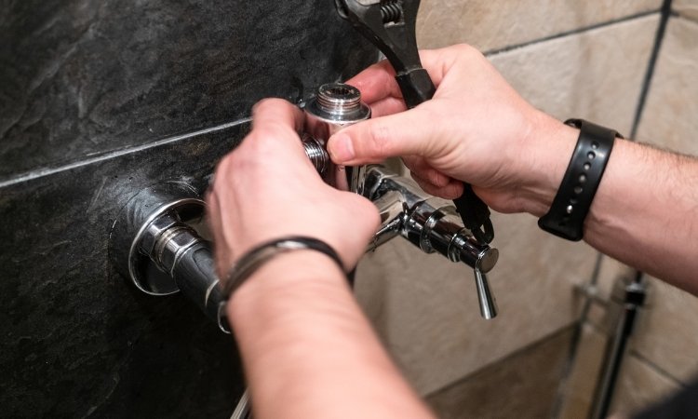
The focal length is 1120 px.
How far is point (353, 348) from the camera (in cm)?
55.7
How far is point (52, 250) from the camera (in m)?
0.64
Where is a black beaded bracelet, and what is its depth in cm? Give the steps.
Location: (270, 254)
Edges: (228, 273), (328, 244)
Apparent size = sqrt((328 - 228)**2 + (273 - 244)**2) = 104 px
True size ~ 5.4 cm
Depth = focal length * true size / apparent size = 1120 * 5.4 / 104 = 58.2 cm
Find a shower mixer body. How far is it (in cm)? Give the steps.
Location: (394, 193)
Edges: (306, 105), (496, 312)
Apparent size = sqrt((496 - 306)**2 + (312 - 105)**2) = 281 px
True size ~ 17.4 cm
Depth = focal length * true size / apparent size = 1120 * 17.4 / 281 = 69.4 cm
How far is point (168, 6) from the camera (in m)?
0.62
